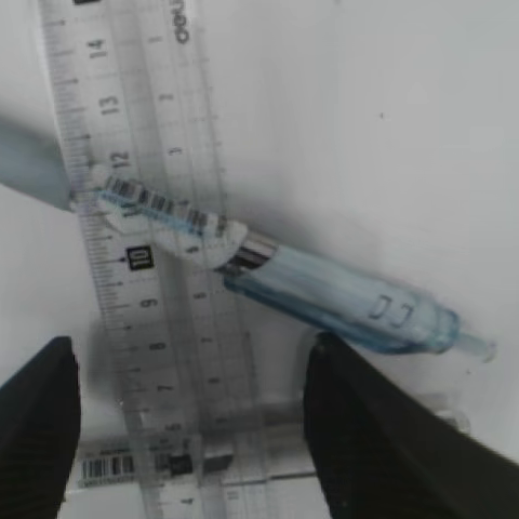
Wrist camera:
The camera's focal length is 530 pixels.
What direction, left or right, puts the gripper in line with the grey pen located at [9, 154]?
left

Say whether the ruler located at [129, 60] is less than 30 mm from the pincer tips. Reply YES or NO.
NO.

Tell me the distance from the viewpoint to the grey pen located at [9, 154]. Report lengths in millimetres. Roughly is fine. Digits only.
103

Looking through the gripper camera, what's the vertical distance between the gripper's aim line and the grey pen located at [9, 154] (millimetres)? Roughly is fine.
46 up

